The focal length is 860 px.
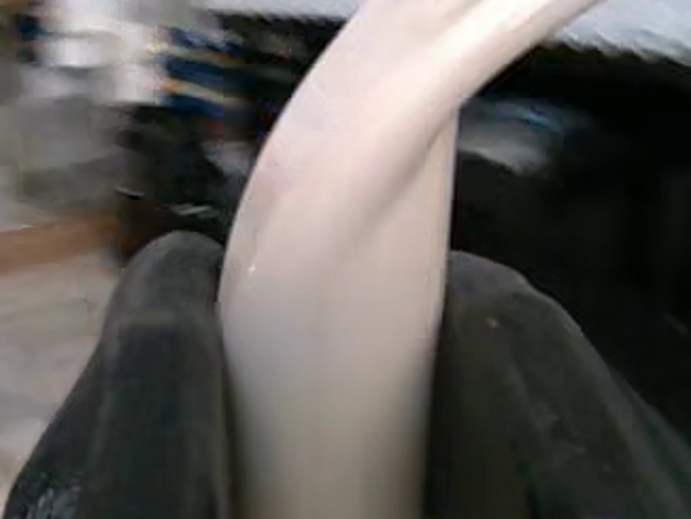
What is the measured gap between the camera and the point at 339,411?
75mm

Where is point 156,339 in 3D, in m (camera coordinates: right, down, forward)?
(-0.015, 0.006, 0.066)

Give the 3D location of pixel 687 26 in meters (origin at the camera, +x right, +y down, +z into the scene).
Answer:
(0.444, -0.305, 1.213)

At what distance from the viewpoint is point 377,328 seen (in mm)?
73

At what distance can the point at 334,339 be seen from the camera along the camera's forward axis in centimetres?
7.2

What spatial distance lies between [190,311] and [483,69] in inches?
1.16

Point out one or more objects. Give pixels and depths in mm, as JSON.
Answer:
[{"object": "dustpan handle", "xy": [392, 218], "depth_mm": 69}]

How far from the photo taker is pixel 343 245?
2.70 inches

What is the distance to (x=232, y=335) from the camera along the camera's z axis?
7.3 centimetres

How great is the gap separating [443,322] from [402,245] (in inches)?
0.45

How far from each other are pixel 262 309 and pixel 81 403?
0.017m

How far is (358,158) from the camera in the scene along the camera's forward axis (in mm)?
66

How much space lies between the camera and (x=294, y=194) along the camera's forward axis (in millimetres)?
68

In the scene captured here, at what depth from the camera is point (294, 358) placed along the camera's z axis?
73 mm

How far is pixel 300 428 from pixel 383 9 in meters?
0.036
